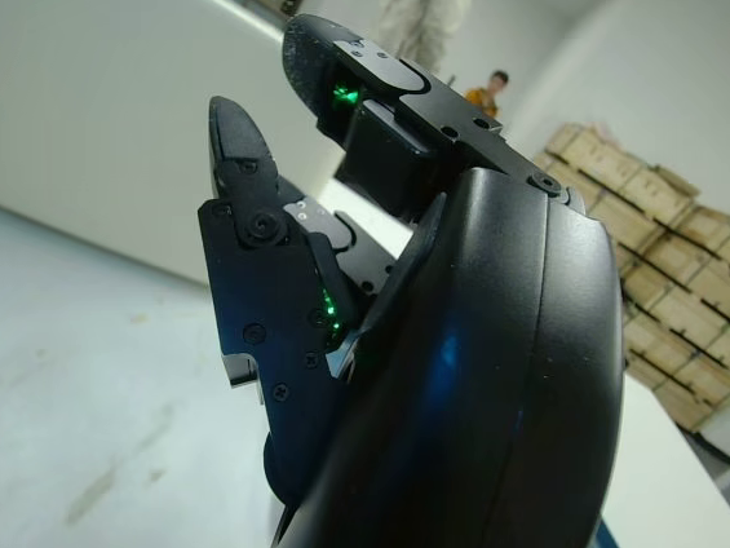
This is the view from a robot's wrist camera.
Query: How far off is the spot at (323, 339) from the spot at (211, 387) (centimetres)? A rough figure will do. Return JSON.
Result: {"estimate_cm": 14}
Query: Estimate depth: the spot at (54, 36). (Unit: centimetres) A rough figure will do. Return JSON.
Result: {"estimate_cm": 17}
Query: Estimate how far the spot at (277, 184) lies from the spot at (177, 177) in the physical scene. (Unit: centimetres) A rough figure will do. Return JSON.
Result: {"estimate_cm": 16}
Query: Could you figure out which of the spot at (277, 184) and the spot at (211, 387) is farther away? Return JSON.
Result: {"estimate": "spot at (211, 387)"}
Query: Are the camera and the spot at (219, 434) separated by more than 9cm? Return JSON.
Result: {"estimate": true}
